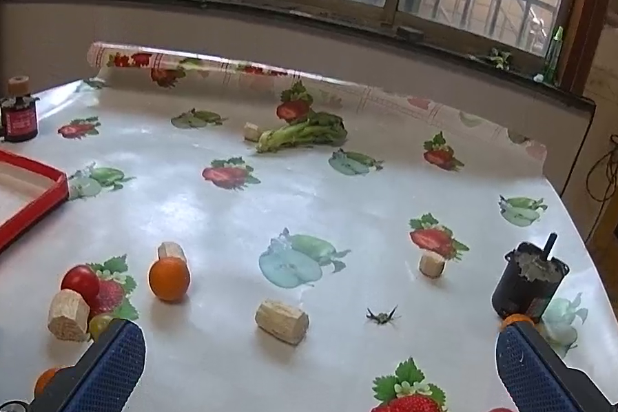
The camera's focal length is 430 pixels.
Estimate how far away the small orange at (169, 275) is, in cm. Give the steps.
True size ~ 3.7 cm
Edges: (169, 256), (169, 302)
Size in the image = 302 - 256 = 46 px
Depth = focal length * true size / size in the image = 430 * 3.7 / 46 = 34.6 cm
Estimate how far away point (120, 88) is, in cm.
74.9
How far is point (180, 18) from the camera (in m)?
1.463
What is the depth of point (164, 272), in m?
0.318
